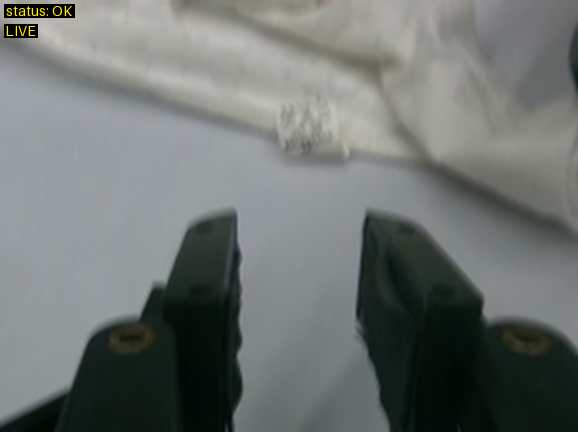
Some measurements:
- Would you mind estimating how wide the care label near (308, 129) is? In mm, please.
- Around 21 mm, I'd say.
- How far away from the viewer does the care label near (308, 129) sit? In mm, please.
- Its depth is about 177 mm.
